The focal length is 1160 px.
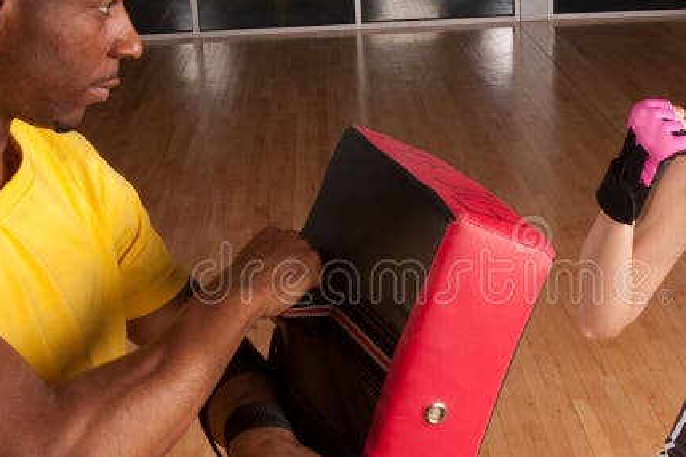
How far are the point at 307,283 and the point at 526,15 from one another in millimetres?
8780

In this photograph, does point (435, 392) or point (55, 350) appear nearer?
point (435, 392)

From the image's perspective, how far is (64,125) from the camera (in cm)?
112

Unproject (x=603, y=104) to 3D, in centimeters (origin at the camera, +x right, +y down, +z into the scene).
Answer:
(150, -72, 663)

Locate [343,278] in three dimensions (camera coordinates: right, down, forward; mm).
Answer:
(0, 47, 1081)

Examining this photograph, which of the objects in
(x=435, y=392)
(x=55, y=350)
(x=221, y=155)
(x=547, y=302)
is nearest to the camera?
(x=435, y=392)

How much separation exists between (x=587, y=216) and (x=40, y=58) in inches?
153

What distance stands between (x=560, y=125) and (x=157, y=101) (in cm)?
258

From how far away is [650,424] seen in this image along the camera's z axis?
3167 millimetres

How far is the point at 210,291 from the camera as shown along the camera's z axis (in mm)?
1065

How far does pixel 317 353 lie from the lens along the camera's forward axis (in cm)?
115

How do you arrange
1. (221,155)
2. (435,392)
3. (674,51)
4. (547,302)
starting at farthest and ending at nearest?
1. (674,51)
2. (221,155)
3. (547,302)
4. (435,392)

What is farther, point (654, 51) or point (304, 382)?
point (654, 51)

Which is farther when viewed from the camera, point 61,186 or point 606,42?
point 606,42

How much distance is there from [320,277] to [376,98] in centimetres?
599

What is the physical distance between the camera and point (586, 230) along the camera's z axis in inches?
179

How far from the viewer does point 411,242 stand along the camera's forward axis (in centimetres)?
96

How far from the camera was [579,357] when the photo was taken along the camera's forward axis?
3.60m

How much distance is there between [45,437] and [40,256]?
10.7 inches

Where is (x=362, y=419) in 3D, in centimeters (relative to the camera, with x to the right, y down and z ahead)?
(2, 17, 102)

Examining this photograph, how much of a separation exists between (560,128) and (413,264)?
17.5 ft

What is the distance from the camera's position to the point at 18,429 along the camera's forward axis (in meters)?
0.91

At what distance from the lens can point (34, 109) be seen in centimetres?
109
